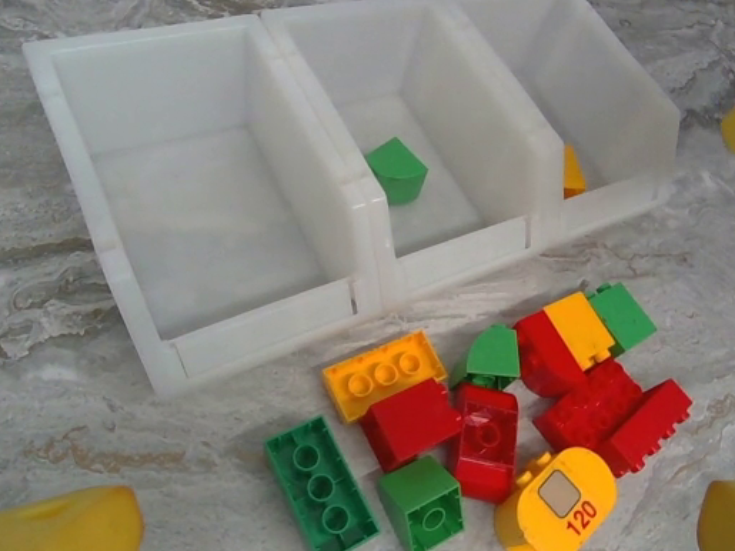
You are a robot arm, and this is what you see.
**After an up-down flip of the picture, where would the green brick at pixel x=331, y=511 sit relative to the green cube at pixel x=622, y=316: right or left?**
Left

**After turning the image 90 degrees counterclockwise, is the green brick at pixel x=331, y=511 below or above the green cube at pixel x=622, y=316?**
Below

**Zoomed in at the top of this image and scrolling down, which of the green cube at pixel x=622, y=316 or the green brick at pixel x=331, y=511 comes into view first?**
The green cube

